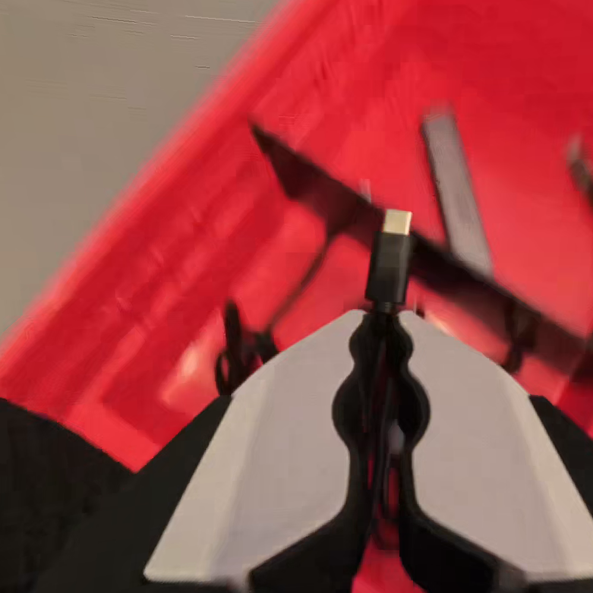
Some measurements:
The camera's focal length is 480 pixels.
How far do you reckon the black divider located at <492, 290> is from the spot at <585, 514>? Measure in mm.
143 millimetres
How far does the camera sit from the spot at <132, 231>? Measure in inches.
7.6 inches
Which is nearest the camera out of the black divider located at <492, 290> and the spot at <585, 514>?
the spot at <585, 514>
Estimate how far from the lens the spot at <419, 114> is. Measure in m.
0.292 metres
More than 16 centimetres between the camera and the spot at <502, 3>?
yes
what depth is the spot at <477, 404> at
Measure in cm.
8.7 centimetres
